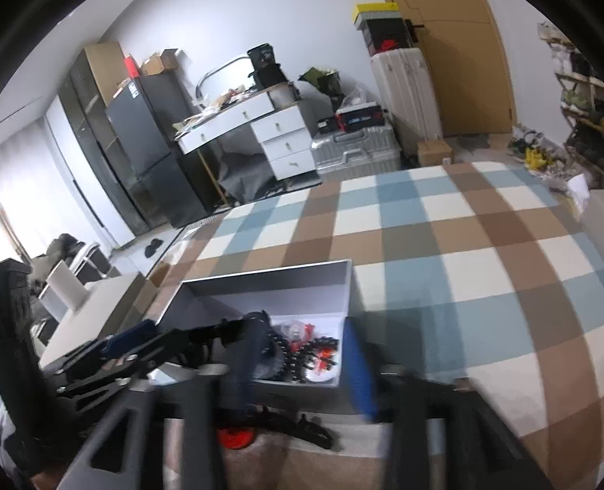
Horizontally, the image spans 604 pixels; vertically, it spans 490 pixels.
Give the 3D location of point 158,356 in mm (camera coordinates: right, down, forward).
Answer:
(-92, 69, 123)

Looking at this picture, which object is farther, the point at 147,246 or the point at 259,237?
the point at 147,246

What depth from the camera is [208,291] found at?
0.777ft

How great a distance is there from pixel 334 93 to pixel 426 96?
648 millimetres

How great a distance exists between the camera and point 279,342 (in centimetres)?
19.3

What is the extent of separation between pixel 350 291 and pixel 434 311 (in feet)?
0.29

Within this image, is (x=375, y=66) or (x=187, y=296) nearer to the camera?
(x=187, y=296)

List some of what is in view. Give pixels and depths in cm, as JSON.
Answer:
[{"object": "black clip", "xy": [310, 429], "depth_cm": 12.8}]

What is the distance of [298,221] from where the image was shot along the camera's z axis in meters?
0.39

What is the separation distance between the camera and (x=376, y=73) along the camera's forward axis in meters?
1.23

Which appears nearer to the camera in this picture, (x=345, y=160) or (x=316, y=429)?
(x=316, y=429)

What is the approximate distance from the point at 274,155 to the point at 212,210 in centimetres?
78.6

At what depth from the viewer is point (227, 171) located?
6.136 ft

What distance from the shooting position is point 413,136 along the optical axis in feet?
4.07

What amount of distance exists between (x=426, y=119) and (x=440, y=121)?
0.10 m

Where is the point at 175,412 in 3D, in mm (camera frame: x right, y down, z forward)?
(-43, 55, 58)

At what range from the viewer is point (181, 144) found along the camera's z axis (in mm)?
1602

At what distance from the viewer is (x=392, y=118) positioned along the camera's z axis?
1.22m
